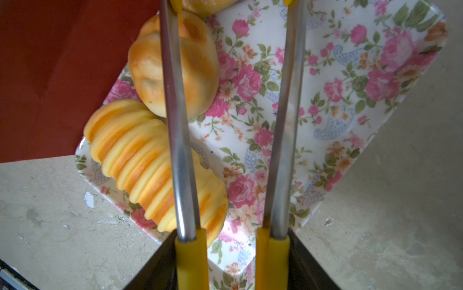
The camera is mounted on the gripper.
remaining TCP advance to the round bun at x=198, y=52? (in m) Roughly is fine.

Approximately 0.07 m.

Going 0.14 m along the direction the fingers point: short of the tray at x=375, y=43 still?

nope

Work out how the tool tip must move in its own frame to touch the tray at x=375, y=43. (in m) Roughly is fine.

The hand-frame displacement from the fingertips to the tray at x=375, y=43 is 0.13 m to the right, 0.10 m up and 0.11 m forward.

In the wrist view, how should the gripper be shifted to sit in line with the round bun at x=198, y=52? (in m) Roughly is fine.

About 0.02 m to the left and 0.09 m up.

